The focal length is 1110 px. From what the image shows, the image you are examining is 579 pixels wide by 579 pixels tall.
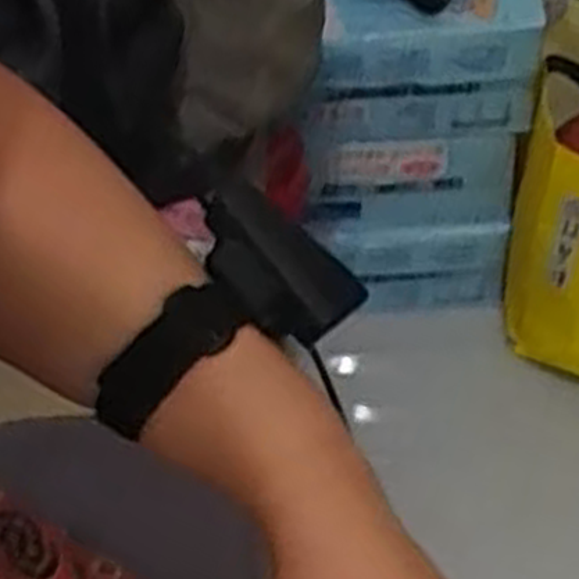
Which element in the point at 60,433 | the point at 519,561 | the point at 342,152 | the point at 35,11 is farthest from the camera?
the point at 519,561

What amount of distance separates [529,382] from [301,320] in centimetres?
77.6

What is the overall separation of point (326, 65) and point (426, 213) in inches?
8.41

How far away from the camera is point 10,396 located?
0.630 meters

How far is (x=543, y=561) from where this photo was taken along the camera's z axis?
3.745 feet

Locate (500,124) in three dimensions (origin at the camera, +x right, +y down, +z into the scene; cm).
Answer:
(19.2, -15.0, 100.4)

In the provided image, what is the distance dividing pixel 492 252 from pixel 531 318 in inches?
3.31

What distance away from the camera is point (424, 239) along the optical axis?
1120 millimetres

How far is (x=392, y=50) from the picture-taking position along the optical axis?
3.104ft

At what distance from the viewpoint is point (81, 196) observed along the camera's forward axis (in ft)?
1.339

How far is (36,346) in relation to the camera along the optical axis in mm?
421

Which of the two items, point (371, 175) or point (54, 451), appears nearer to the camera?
point (54, 451)

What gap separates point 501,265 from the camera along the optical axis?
3.772 ft

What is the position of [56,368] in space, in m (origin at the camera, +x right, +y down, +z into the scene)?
(-0.088, 0.030, 0.423)

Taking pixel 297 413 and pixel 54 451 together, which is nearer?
pixel 297 413

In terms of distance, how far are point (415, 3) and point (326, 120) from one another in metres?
0.129

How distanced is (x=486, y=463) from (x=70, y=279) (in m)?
0.843

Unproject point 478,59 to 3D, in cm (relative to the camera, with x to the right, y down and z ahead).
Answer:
(16.1, -19.6, 94.3)

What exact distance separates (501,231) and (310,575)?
2.531 feet

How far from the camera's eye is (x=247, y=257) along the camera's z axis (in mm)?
430

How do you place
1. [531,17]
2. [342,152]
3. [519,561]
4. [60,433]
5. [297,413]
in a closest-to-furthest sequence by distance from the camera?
[297,413] → [60,433] → [531,17] → [342,152] → [519,561]

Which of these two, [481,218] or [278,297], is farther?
[481,218]

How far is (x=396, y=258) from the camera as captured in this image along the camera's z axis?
3.726ft
